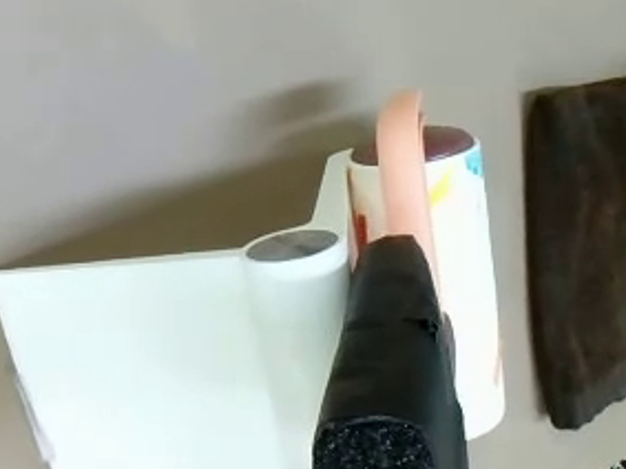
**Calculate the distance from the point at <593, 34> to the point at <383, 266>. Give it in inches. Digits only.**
9.1

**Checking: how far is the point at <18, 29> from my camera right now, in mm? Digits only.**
220

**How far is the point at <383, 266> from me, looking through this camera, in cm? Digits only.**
18.2

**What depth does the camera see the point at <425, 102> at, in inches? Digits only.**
12.0

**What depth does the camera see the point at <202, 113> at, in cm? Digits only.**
25.6

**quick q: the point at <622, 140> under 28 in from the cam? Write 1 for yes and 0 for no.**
1

